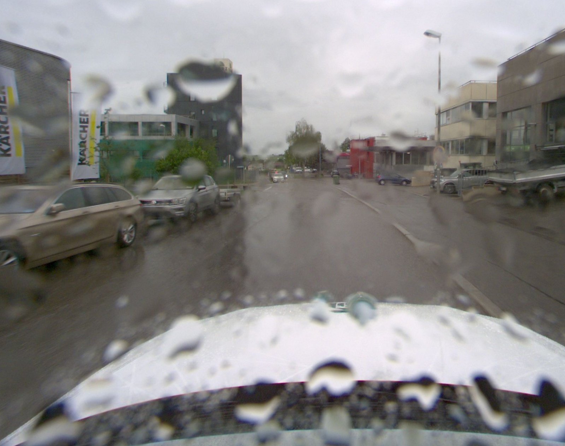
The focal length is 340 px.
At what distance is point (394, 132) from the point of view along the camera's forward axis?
229 ft

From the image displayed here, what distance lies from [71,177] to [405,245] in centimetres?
1612

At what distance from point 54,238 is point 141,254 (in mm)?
4749

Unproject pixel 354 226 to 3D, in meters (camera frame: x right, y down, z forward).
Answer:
(2.11, 0.10, 9.66)

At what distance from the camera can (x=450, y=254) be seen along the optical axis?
5.81 metres

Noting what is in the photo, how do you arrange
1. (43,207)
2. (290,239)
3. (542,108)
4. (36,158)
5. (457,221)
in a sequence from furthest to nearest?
(36,158) → (542,108) → (457,221) → (290,239) → (43,207)

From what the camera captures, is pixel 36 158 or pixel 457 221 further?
pixel 36 158

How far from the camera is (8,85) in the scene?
14033mm

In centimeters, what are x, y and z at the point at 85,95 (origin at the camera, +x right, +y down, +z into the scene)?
(-894, -594, 1696)

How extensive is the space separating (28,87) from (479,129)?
3114 cm

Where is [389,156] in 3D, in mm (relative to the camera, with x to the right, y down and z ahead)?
(17661, -10785, 53167)

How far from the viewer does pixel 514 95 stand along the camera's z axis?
20058 mm

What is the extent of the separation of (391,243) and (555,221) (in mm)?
4932

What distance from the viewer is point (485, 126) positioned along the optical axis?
27228mm

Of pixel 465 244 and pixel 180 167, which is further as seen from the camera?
pixel 180 167

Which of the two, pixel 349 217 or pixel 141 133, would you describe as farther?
pixel 141 133

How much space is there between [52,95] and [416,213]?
20449 mm

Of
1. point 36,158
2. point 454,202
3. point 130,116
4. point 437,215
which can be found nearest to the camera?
point 437,215

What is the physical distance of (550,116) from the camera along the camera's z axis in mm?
17307

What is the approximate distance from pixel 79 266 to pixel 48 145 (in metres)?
17.2

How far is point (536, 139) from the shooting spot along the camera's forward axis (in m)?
18.1

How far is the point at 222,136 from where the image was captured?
6939 centimetres

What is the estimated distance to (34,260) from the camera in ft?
20.1
